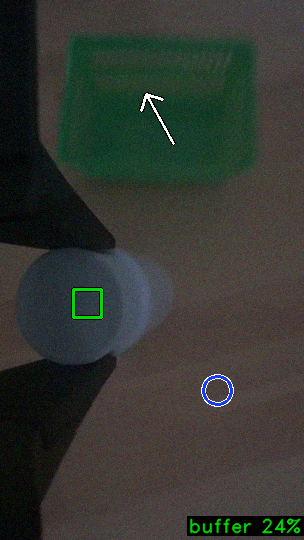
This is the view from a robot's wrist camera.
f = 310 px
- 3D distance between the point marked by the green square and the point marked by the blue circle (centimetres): 21.6
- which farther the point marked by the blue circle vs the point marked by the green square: point marked by the blue circle
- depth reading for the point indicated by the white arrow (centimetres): 29.7
